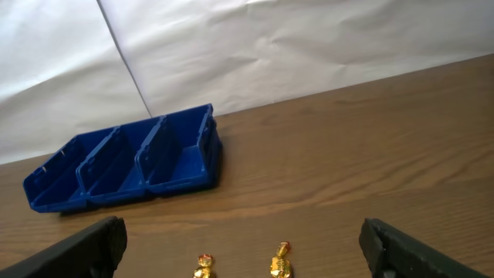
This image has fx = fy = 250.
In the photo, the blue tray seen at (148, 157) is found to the left of the gripper.
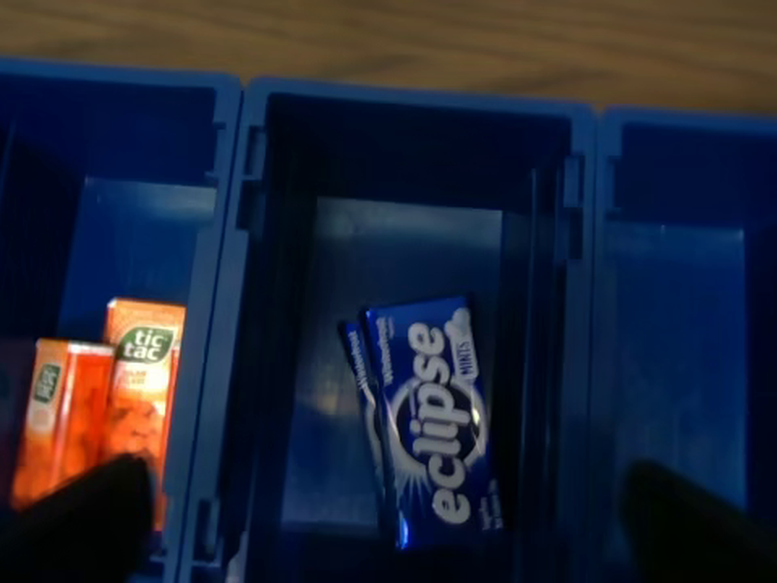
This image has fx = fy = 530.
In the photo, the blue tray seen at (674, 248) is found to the right of the gripper.
